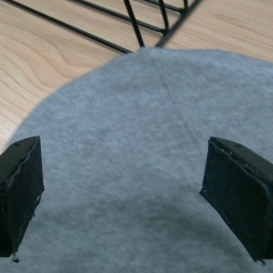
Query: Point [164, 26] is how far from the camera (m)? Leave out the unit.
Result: 0.202
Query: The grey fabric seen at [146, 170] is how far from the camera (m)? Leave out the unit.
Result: 0.140
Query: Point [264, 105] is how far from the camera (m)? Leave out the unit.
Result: 0.158
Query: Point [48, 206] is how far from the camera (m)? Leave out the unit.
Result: 0.122
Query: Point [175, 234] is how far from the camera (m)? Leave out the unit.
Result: 0.125
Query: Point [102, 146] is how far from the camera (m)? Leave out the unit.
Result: 0.146
